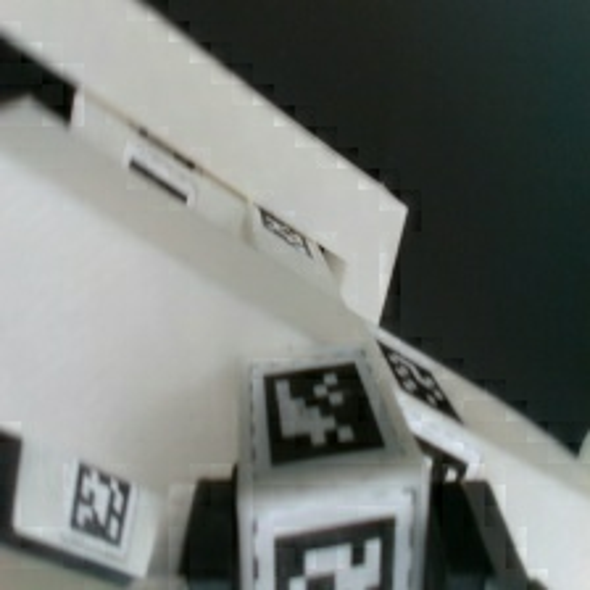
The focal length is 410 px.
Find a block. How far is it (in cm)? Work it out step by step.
Pixel: (333, 480)
Edges: (238, 468), (425, 468)
Size in the image = 425 - 238 = 187 px
Physical size ≈ 3.0 cm
Depth = focal length · physical size / size in the image = 410 · 3.0 / 187 = 6.6 cm
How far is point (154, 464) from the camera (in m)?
0.095
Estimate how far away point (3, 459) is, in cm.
18.0
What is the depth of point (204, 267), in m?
0.093
